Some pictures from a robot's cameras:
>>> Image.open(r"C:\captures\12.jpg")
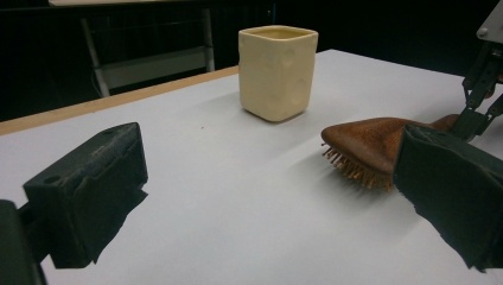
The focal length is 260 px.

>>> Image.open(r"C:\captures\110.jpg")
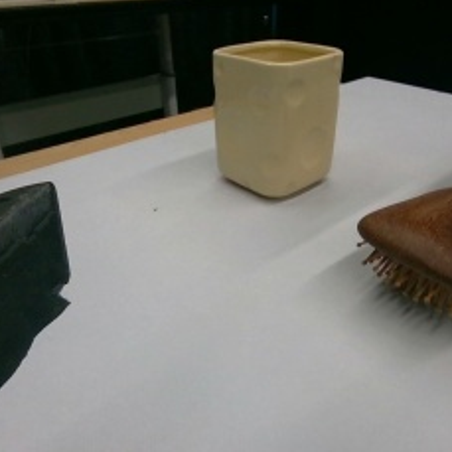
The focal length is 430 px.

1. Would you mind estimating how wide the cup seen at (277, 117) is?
9.7 centimeters wide.
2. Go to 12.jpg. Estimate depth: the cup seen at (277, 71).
30.5 centimeters or so.
